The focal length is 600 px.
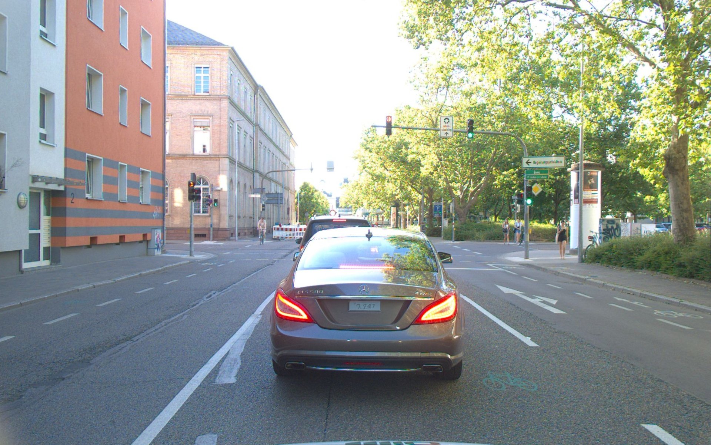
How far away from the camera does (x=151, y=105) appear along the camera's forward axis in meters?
25.5

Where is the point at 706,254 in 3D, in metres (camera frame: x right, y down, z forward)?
(8.58, 0.85, 14.85)

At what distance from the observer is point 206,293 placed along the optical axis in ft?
43.4

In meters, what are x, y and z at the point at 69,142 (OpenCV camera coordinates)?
(-8.78, -2.20, 17.99)

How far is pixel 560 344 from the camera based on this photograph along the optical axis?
7.73 m

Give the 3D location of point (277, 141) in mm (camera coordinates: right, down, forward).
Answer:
(-10142, -8869, 72435)

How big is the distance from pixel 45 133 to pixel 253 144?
129 feet

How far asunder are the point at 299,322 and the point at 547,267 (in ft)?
57.4

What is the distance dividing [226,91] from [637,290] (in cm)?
3567

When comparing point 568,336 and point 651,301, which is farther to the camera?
point 651,301

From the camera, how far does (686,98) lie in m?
17.0

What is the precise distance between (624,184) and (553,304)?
43467mm

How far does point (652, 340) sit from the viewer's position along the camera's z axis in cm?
805

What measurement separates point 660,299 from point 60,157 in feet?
53.6

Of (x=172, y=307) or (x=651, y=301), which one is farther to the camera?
(x=651, y=301)

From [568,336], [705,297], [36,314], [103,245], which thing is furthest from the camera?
[103,245]

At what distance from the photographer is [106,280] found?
15.4 meters

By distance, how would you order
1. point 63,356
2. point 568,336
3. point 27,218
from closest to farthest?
point 63,356
point 568,336
point 27,218

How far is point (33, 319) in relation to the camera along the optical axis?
386 inches

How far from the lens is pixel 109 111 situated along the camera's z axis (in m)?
21.0

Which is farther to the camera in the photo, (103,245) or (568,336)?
(103,245)

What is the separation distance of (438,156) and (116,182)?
33546 mm

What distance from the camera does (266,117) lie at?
6269 centimetres
